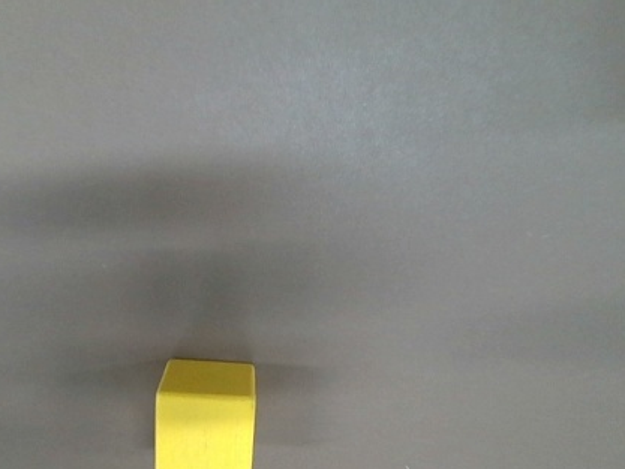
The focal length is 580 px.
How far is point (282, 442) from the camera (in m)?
0.341
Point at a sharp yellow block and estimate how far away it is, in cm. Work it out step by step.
Pixel: (204, 396)
Endpoints: (156, 419), (254, 424)
Size in pixels = sqrt((254 - 156)^2 + (424 - 419)^2) = 98 px
Actual size ≈ 4.8 cm
Depth = focal length * actual size / size in pixels = 580 * 4.8 / 98 = 28.4 cm
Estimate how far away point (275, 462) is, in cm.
34.4
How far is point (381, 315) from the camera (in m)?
0.317
